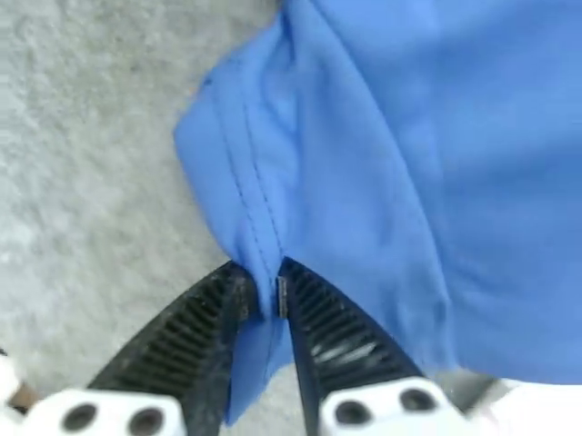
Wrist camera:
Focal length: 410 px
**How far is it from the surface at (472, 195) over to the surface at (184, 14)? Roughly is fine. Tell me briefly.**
About 10 cm.

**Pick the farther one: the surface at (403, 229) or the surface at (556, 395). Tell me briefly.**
The surface at (556, 395) lies farther out.

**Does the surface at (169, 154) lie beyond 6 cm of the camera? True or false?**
True

